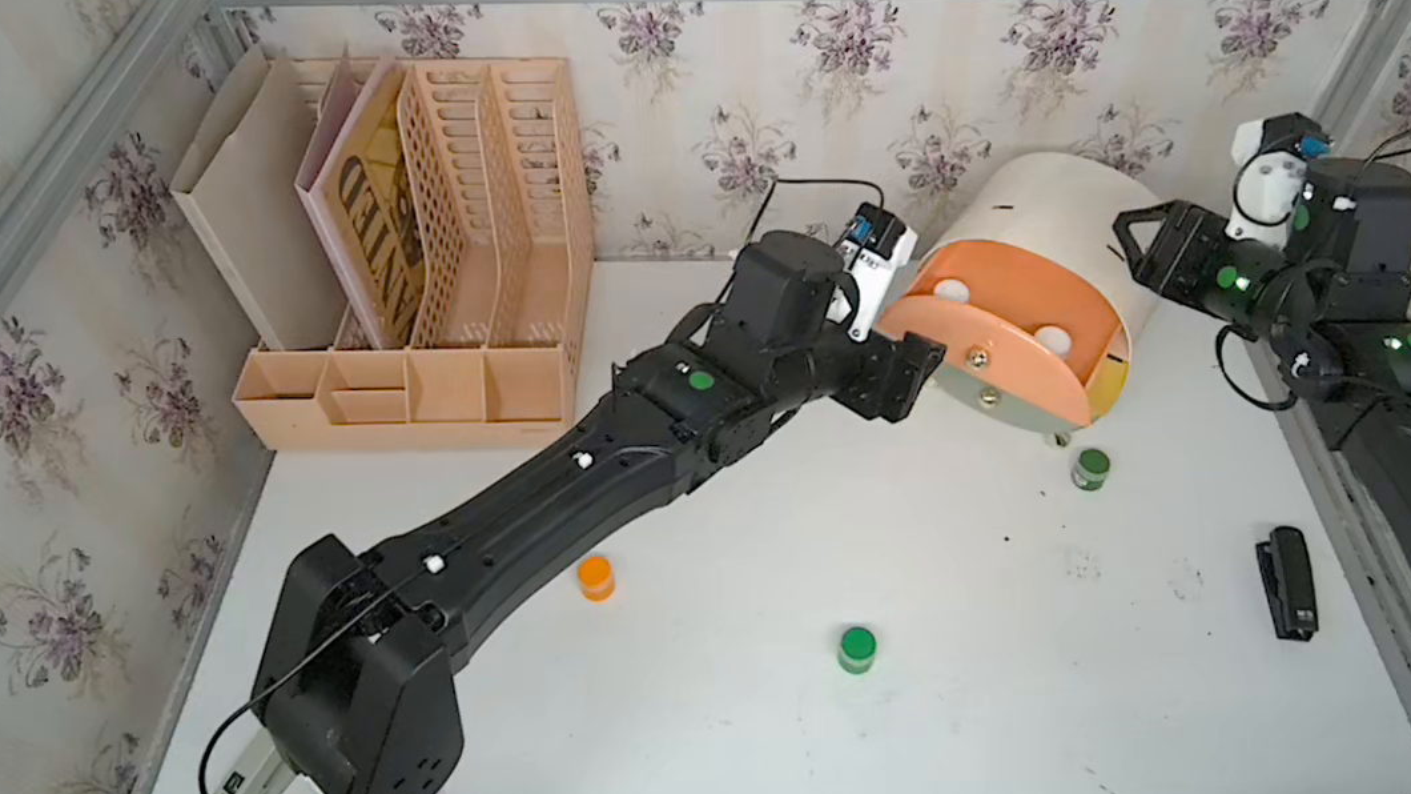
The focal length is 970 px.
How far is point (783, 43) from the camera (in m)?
1.059
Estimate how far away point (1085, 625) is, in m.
0.927
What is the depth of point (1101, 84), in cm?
110.0
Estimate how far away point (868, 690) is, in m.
0.884
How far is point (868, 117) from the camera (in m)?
1.126
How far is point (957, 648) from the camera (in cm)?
90.9
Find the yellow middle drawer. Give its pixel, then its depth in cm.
(1112, 379), 91.7 cm
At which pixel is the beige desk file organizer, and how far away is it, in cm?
(463, 237), 121.7 cm
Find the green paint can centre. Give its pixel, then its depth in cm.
(859, 644), 87.6 cm
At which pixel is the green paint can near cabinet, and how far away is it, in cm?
(1088, 474), 100.1 cm
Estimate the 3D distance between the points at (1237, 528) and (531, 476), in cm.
76.4
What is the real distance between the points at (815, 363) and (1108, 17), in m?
0.617
